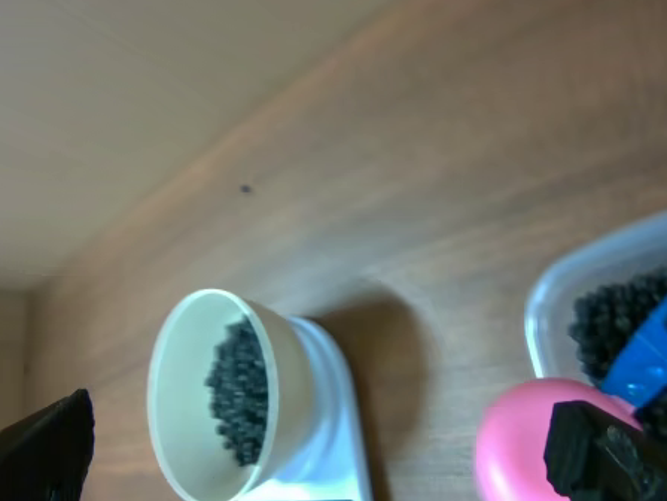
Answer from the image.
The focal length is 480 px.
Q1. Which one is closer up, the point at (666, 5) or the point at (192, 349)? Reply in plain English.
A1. From the camera's viewpoint, the closer of the point at (666, 5) and the point at (192, 349) is the point at (666, 5).

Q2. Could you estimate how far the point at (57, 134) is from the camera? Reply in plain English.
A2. The camera's distance to the point at (57, 134) comes out to 55.6 centimeters.

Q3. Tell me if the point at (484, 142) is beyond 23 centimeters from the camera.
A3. yes

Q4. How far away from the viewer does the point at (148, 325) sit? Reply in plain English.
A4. The image puts the point at (148, 325) at a depth of 66.1 centimeters.

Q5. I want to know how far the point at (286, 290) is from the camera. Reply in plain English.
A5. The estimated depth of the point at (286, 290) from the camera is 49.0 centimeters.

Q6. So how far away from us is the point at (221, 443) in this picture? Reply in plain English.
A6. The point at (221, 443) sits 43.9 centimeters from the camera.

